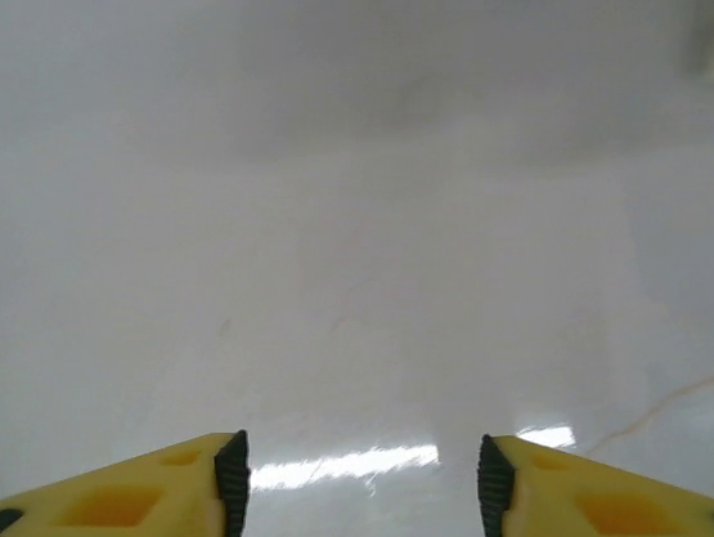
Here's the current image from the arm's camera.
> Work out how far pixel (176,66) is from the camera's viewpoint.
About 15.0cm.
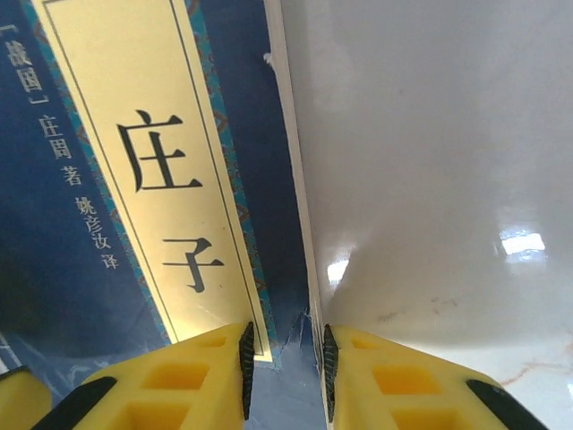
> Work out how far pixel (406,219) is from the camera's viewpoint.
About 7.6cm.
